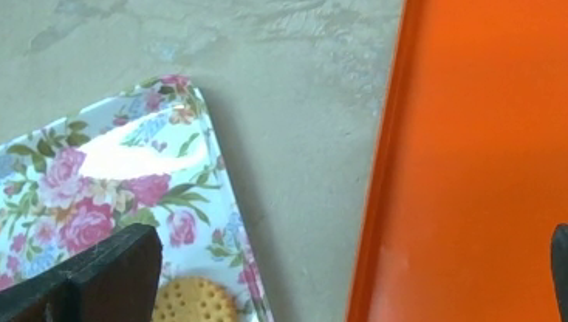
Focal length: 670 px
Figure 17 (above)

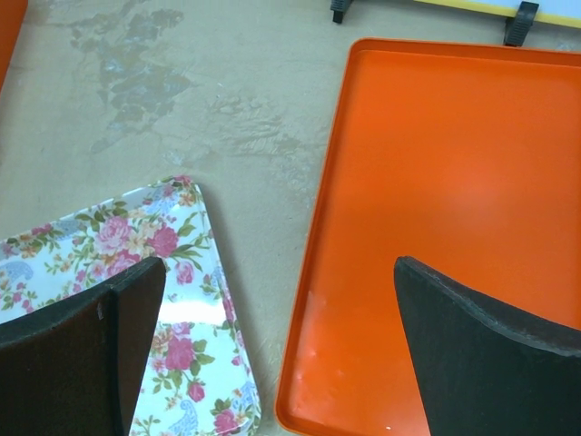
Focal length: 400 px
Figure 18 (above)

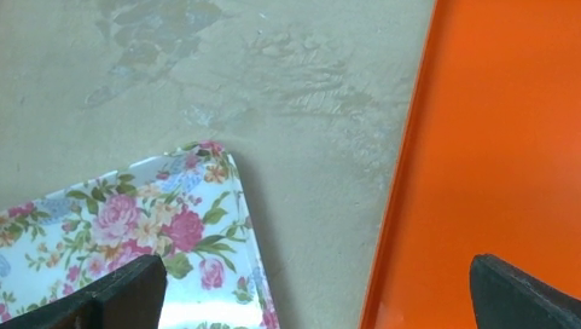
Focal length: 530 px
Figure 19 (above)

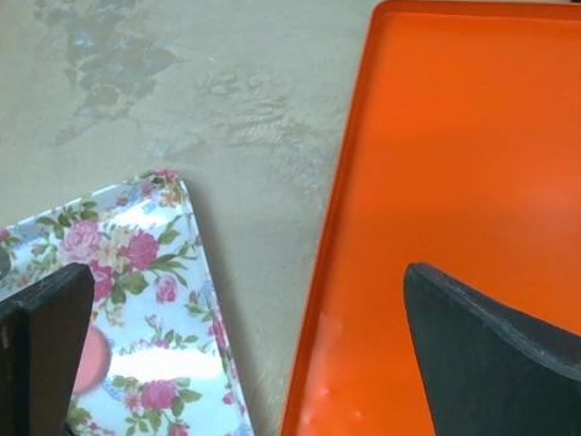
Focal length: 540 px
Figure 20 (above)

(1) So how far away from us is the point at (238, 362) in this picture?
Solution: around 32.4 centimetres
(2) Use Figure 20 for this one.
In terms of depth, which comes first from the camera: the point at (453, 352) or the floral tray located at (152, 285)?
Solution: the point at (453, 352)
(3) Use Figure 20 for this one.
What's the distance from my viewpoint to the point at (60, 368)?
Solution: around 12.1 centimetres
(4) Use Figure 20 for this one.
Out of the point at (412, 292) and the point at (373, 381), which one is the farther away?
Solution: the point at (373, 381)
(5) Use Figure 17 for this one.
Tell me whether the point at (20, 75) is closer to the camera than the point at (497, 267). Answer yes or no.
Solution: no
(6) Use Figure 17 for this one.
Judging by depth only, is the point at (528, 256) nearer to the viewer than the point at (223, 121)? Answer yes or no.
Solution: yes
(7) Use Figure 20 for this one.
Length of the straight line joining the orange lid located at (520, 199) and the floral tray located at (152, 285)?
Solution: around 23.6 centimetres
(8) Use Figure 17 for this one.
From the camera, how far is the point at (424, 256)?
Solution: around 30.7 centimetres
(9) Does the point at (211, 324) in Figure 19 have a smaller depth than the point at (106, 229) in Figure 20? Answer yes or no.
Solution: yes
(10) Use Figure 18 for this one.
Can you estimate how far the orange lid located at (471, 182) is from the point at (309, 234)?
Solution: around 13.2 centimetres
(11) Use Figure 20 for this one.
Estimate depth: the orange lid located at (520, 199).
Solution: around 32.9 centimetres
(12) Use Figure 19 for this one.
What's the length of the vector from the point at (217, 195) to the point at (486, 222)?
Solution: around 16.2 centimetres
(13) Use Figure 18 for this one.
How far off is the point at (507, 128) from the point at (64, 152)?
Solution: around 39.4 centimetres
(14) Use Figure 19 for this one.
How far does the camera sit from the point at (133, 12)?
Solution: around 39.9 centimetres
